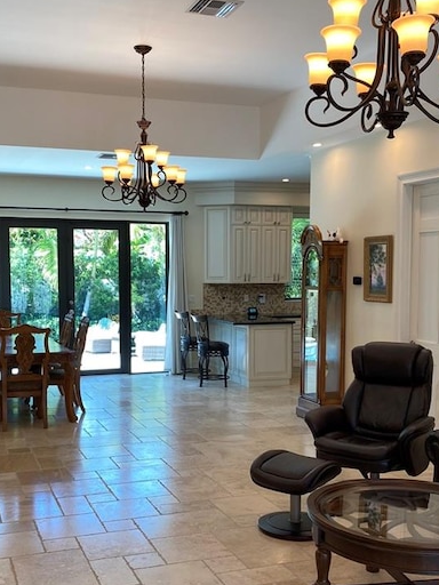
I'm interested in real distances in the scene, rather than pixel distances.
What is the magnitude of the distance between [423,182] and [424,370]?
6.06 ft

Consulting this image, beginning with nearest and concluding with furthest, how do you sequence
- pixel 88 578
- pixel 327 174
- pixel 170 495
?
pixel 88 578 < pixel 170 495 < pixel 327 174

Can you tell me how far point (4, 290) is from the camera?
963cm

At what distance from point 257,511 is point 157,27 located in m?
3.46

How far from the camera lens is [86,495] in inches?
189

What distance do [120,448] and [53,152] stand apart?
10.5 feet

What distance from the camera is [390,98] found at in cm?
289

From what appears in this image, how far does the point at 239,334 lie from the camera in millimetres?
9641

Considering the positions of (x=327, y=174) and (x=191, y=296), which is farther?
(x=191, y=296)

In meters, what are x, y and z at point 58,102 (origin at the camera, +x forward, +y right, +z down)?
(7.08, -1.60, -1.89)

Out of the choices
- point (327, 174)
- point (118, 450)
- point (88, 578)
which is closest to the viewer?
point (88, 578)

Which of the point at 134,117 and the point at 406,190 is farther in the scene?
the point at 134,117

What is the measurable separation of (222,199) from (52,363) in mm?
3969

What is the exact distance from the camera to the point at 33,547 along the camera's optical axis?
3.87m

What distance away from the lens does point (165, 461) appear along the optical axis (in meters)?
5.68

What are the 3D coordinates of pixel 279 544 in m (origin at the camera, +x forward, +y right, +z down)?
(3.91, 0.34, 1.42)

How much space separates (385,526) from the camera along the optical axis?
120 inches

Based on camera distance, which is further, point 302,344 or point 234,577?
point 302,344

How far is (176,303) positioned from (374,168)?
14.5 feet

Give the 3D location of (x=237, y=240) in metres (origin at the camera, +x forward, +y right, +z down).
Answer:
(10.08, 0.25, -0.74)

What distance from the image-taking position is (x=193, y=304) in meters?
10.5

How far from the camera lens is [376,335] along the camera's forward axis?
6544 mm

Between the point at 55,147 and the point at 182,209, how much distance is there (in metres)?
3.40
